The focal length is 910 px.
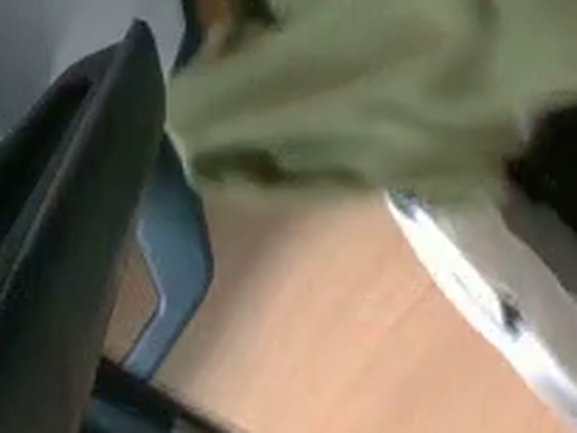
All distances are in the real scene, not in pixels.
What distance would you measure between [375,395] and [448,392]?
0.180 ft

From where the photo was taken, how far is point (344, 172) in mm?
247

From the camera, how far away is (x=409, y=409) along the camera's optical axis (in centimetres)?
70.6

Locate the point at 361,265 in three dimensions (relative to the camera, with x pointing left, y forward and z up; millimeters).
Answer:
(-53, 665, -34)

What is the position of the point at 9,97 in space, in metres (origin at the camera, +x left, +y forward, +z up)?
(0.131, 0.456, 0.058)

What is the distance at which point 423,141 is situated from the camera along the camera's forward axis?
0.771 ft

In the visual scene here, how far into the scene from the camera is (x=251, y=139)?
0.810 feet

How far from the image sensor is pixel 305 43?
23.5 cm

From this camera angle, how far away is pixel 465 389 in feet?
2.285

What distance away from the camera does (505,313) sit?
25.4 cm

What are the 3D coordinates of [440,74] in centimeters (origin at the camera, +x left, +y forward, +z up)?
(-3.7, 22.1, 3.5)

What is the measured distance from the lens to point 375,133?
23.5 centimetres

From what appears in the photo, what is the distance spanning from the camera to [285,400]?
0.708 m
